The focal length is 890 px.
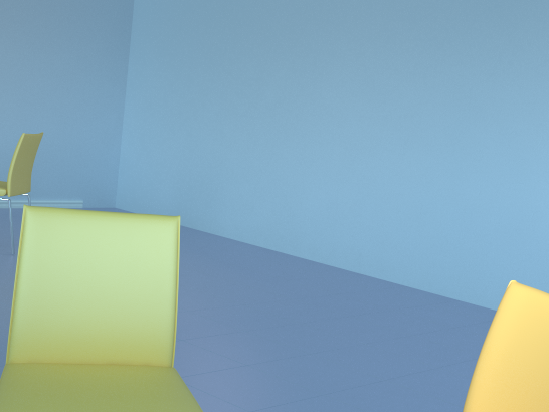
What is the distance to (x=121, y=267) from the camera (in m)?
1.99

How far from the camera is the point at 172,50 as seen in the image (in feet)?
23.7

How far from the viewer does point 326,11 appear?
596cm

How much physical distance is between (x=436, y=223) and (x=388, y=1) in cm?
147

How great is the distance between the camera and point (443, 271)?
17.1ft

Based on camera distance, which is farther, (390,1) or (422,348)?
(390,1)

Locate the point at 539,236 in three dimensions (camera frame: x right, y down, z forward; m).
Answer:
(1.42, 0.16, 4.74)

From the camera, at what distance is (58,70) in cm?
724

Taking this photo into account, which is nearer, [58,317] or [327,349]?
[58,317]

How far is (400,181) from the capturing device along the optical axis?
17.9 feet

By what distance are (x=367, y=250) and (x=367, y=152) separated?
0.63 metres

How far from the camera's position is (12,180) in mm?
5118

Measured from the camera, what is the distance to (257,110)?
6.44m

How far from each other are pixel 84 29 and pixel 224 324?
4.11 m

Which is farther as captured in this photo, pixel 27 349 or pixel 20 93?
pixel 20 93

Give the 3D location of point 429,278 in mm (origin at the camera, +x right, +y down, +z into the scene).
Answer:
(924, 433, 5285)

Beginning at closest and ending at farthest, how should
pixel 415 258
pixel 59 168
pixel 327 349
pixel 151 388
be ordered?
pixel 151 388
pixel 327 349
pixel 415 258
pixel 59 168

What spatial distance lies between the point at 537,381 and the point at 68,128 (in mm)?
6383

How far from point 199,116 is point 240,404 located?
14.0 ft

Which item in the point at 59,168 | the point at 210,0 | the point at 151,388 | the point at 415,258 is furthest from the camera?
the point at 59,168

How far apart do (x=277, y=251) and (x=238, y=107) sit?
1142mm

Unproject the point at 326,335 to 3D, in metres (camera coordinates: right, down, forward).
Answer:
(0.23, 0.58, 3.99)

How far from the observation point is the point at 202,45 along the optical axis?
6932 millimetres
